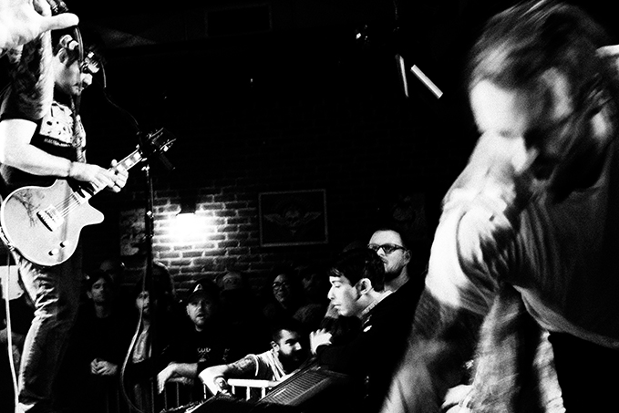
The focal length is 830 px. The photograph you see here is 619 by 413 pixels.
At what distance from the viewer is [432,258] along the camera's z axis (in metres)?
1.25

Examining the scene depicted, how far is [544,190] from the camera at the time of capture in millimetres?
1506

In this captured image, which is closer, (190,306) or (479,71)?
(479,71)

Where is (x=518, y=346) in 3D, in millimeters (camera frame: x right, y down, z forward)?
(566, 383, 2303)

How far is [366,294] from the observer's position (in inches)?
179

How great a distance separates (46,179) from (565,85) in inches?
107

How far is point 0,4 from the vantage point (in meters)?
1.78

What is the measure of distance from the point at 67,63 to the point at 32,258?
89 cm

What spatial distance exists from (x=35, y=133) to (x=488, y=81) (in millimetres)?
2603

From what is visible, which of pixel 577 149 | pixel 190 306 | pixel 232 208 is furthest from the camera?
pixel 232 208

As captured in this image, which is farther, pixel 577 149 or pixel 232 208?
pixel 232 208

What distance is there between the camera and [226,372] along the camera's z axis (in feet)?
15.4

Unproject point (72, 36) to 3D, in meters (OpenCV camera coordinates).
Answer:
(-1.02, -0.73, 3.49)

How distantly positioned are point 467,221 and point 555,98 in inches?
19.6

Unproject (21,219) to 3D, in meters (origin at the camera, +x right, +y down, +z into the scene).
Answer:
(-1.29, 0.06, 3.65)

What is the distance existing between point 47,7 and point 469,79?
1.31m

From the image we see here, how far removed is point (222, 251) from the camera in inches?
348

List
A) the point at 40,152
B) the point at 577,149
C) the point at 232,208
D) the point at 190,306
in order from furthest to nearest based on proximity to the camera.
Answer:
the point at 232,208
the point at 190,306
the point at 40,152
the point at 577,149

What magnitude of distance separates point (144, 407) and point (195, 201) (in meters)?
3.80

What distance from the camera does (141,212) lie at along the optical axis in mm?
8879

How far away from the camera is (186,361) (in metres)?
6.04

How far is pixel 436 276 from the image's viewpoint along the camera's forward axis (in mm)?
1219

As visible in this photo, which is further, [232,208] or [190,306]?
[232,208]
